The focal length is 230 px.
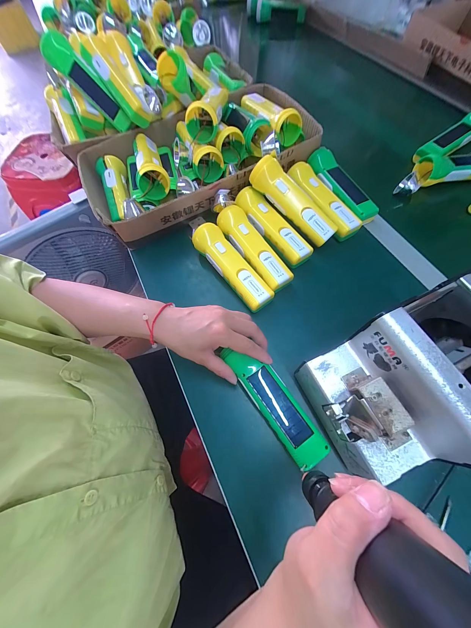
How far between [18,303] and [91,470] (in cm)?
17.4

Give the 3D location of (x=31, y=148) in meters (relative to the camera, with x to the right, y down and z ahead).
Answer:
(-0.829, -0.671, 0.940)

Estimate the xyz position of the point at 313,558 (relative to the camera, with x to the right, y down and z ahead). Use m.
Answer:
(0.039, 0.123, 0.117)

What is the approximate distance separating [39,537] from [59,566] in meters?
0.024

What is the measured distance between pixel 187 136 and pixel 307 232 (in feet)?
0.982

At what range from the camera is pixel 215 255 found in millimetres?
365

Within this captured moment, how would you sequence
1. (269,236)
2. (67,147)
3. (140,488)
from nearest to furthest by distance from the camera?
(140,488), (269,236), (67,147)

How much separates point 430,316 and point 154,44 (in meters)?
0.888

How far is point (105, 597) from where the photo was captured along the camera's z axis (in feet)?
0.534

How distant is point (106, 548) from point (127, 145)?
1.943ft

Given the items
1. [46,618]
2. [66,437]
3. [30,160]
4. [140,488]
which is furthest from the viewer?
[30,160]

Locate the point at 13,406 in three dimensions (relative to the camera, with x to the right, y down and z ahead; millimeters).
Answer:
(-169, 71, 176)

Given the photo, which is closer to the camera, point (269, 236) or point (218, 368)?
point (218, 368)

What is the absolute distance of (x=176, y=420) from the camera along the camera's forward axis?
0.500m

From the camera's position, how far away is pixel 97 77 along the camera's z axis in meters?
0.417

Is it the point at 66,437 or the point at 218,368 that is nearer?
the point at 66,437

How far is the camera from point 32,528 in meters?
0.156

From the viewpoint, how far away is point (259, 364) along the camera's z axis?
28.8cm

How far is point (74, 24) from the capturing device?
64.6cm

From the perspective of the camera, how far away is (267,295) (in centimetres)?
33.7

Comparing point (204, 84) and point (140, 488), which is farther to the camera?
point (204, 84)

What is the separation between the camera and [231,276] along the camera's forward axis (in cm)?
35.4

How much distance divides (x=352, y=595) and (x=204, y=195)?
450mm
